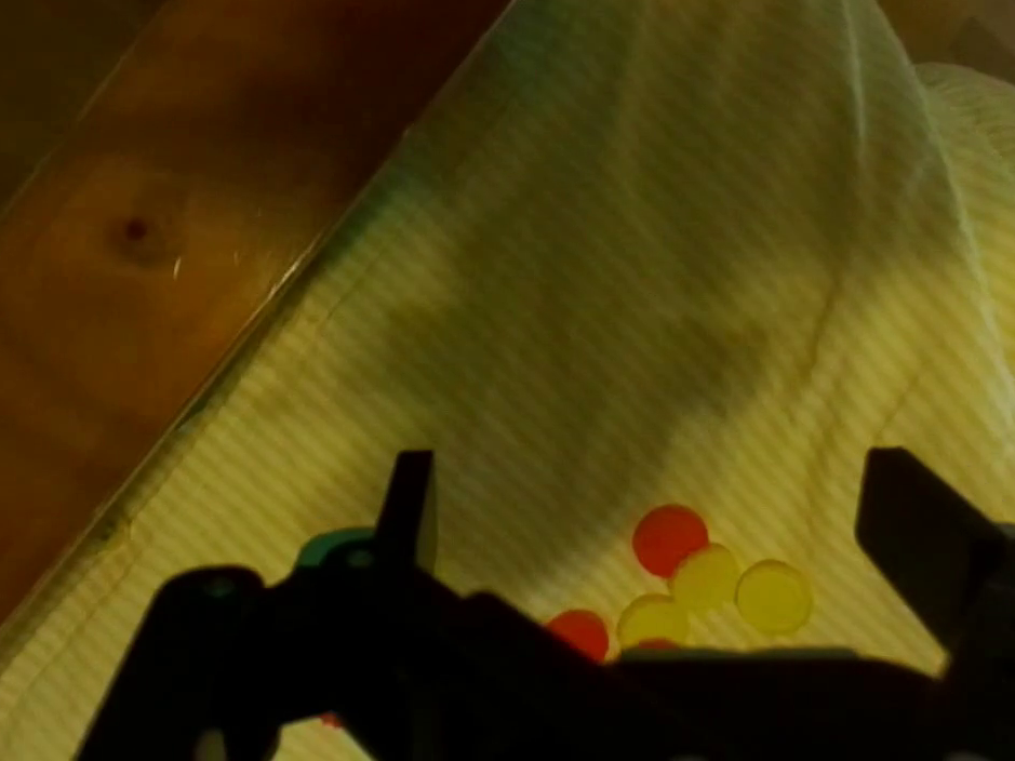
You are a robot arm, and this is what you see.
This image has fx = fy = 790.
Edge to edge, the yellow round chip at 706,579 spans 3.1 cm.
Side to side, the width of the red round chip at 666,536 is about 3.1 cm.
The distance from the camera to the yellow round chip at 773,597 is 34.2 cm.
